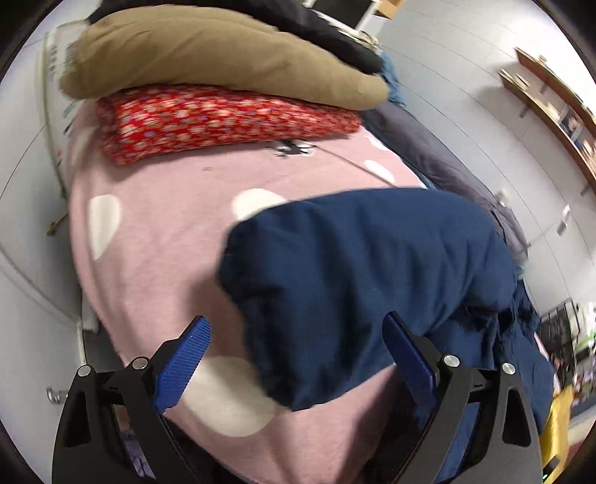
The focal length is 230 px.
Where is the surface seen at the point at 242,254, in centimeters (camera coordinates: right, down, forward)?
(-2.9, 0.2, 11.7)

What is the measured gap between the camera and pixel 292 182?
0.922ft

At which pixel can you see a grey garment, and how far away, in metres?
(447, 168), 0.867 metres

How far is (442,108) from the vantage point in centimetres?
128.5

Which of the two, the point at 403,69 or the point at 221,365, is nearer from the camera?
the point at 221,365

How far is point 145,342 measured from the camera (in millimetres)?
121

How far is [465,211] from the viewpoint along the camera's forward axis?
0.168 metres

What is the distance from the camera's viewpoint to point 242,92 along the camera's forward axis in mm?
216

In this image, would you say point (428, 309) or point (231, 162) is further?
point (231, 162)

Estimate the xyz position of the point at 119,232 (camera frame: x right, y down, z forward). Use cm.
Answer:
(-15.0, -1.5, 15.2)

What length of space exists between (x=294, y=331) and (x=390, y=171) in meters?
0.460

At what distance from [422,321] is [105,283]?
0.768ft

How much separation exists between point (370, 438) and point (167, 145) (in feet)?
1.076

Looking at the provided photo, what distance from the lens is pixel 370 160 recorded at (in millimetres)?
444

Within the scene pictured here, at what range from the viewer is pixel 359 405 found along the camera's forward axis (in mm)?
151

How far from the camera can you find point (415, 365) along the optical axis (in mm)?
70

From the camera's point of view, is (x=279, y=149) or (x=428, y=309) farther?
(x=279, y=149)

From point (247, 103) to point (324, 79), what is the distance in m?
0.126
